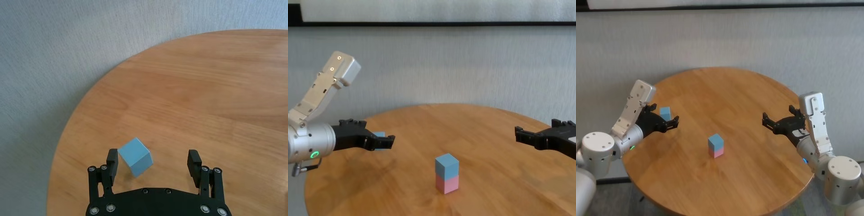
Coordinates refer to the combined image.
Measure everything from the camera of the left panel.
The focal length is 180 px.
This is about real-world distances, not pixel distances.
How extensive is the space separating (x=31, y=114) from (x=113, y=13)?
0.926 ft

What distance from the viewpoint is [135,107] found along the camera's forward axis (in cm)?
31.3

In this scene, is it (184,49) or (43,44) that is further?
(184,49)

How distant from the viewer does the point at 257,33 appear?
409 mm

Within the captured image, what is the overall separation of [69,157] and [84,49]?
9.00 inches

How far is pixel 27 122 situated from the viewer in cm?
39.2

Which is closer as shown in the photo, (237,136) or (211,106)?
(237,136)

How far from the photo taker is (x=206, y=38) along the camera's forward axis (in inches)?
17.14

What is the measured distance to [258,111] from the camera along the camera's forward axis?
0.848 feet

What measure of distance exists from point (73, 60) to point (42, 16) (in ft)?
0.30

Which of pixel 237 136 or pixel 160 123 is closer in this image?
pixel 237 136

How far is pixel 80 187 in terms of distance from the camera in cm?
22.7

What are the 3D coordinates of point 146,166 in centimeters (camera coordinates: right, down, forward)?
(0.6, 7.2, 22.4)

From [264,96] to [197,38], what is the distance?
0.24m

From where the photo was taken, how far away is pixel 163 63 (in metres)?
0.40

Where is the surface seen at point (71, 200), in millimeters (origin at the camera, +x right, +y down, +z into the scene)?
(-87, 112, 217)

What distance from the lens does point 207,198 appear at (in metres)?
0.11

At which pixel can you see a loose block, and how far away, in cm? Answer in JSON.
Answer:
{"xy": [135, 156], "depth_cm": 21.0}
